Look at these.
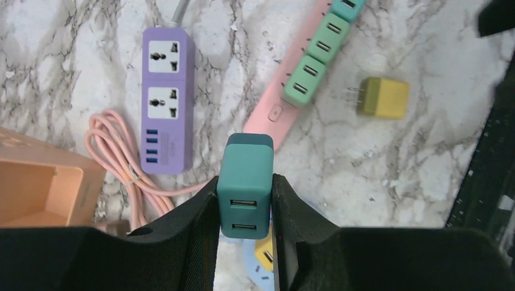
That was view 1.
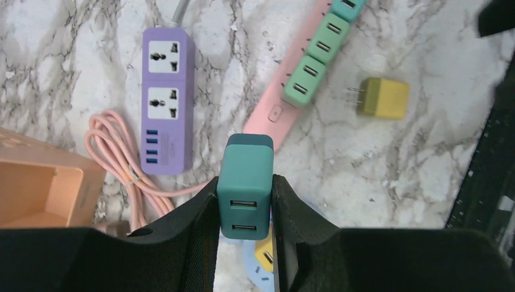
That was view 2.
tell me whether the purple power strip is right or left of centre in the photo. left
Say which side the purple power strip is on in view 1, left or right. left
